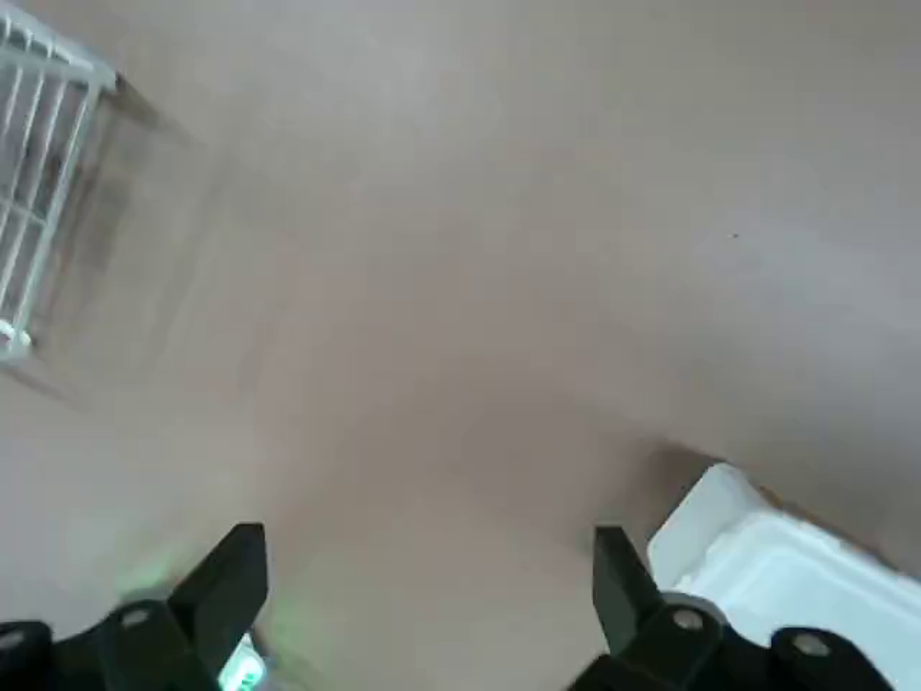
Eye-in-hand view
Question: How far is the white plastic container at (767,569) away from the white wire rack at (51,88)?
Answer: 29.7 inches

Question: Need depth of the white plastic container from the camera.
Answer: 17.2 inches

